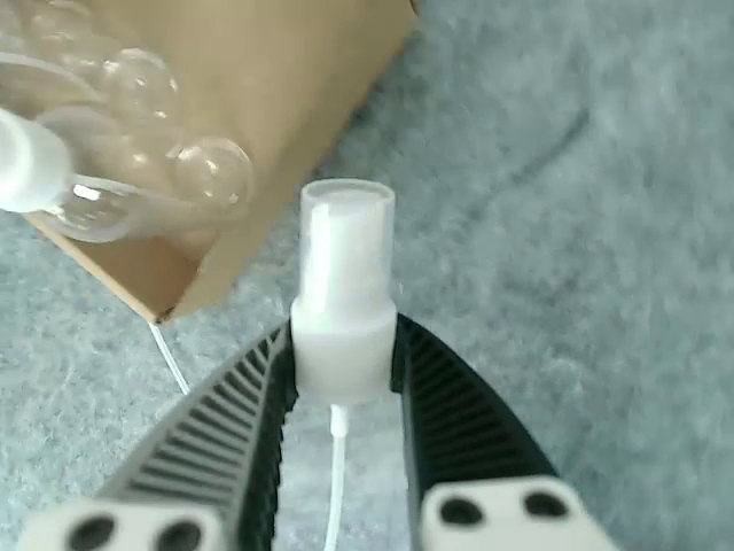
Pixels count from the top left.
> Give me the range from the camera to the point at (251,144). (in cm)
About 23.1cm.
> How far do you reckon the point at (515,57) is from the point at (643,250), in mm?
About 92mm.
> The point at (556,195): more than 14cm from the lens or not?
yes
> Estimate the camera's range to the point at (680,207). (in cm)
I'd estimate 20.2cm.
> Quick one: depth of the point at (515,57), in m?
Around 0.204m.
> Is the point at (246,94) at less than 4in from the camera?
no
